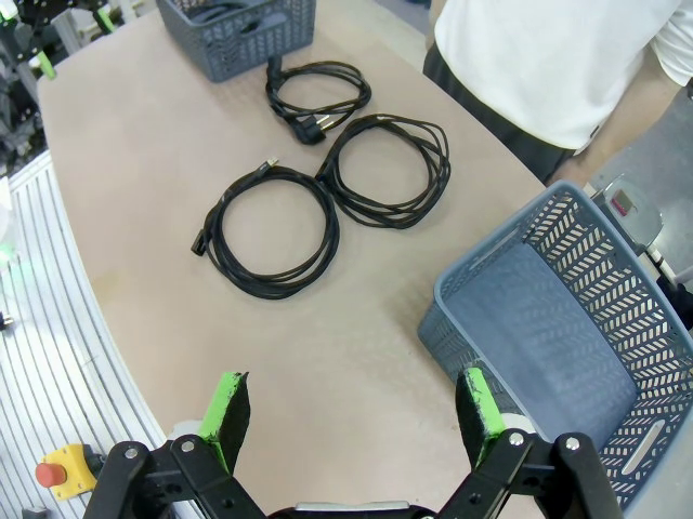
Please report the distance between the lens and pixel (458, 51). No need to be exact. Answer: 53 centimeters, roughly.
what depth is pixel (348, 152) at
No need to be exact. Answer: I'd estimate 53 centimeters.
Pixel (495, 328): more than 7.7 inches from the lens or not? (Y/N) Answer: Y.
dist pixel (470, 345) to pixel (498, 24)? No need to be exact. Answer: Around 45 centimeters, point to point.
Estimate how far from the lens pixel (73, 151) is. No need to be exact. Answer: Roughly 51 centimeters.
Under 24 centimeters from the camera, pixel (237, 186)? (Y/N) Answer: N.
